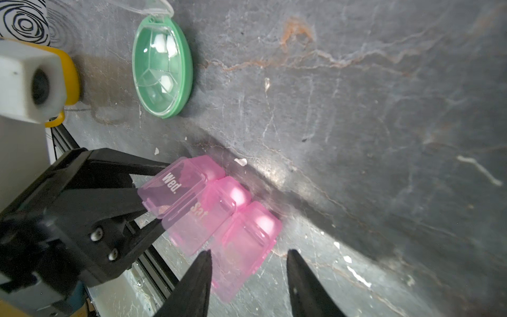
Q: The gripper must shift which way to line up with the green round pillbox seen at column 162, row 71, left or right? Reply in plain English.
A: Compared with the jaws, the green round pillbox seen at column 162, row 71 is off to the left.
Q: up or down, gripper frame, gripper line to the green round pillbox seen at column 162, row 71, how far
Round it. Reply in plain English.
A: The up/down move of the end effector in its own frame that lines it up with the green round pillbox seen at column 162, row 71 is 8 cm up.
Q: How far forward of the tool tip is the green round pillbox seen at column 162, row 71, along the tool axis? Round it. Reply in plain English.
A: In the gripper's forward direction, the gap from the tips to the green round pillbox seen at column 162, row 71 measures 10 cm.
